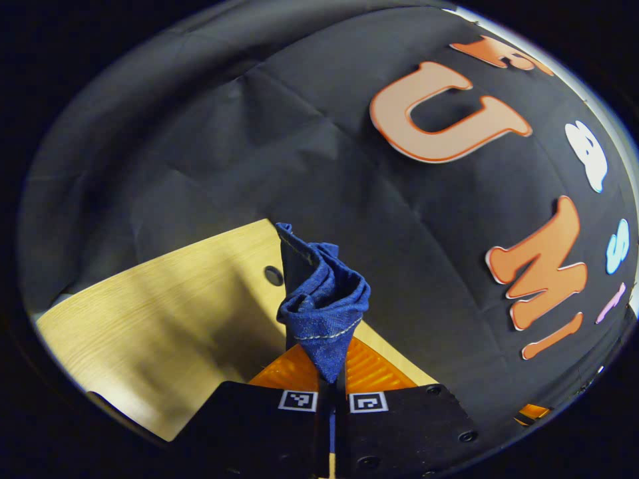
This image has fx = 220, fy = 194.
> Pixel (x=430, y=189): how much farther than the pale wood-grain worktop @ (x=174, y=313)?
0.152 m
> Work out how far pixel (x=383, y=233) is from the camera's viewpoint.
0.502 m
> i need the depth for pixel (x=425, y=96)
0.332 m
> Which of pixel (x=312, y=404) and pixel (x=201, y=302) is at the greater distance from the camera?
Pixel (x=201, y=302)
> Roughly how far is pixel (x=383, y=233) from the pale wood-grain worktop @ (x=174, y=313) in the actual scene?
0.479 m
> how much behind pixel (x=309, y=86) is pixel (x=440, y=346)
0.160 m
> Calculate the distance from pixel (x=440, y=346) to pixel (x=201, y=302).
0.716 m
